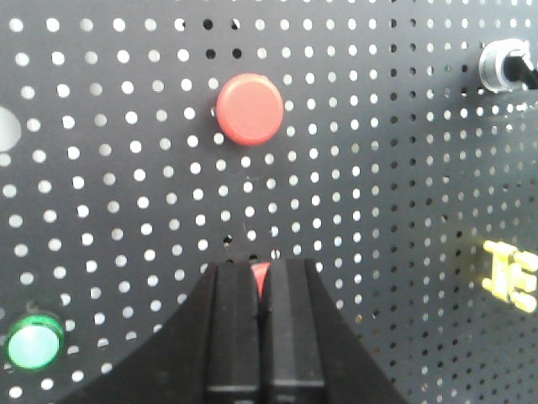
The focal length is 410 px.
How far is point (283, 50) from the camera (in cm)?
25.6
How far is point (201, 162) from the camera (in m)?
0.249
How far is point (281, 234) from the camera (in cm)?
27.8
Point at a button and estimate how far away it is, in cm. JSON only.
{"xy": [249, 103], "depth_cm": 23.2}
